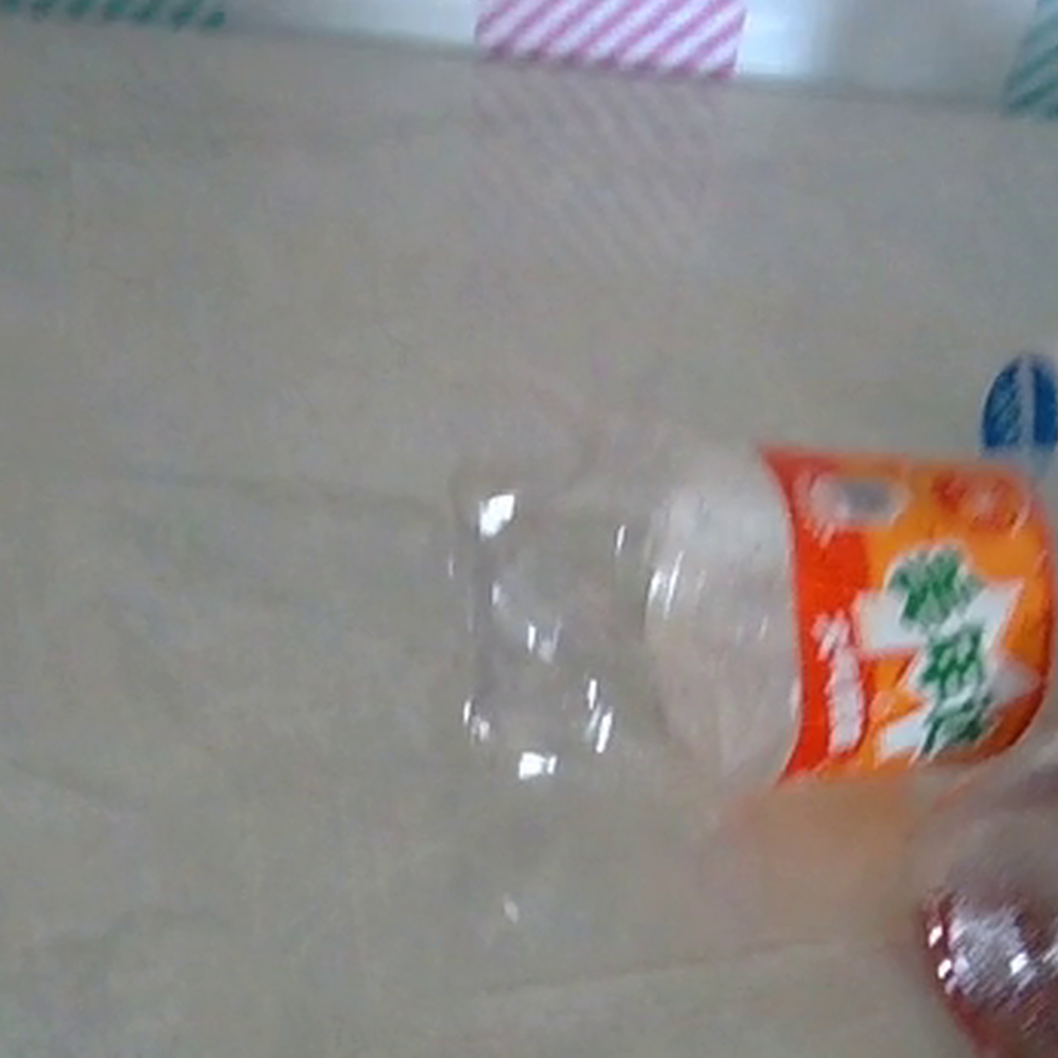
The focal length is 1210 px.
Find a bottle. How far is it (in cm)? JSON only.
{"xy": [802, 613], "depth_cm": 17.4}
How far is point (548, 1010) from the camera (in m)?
0.187
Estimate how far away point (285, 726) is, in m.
0.221
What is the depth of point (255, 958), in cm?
19.1
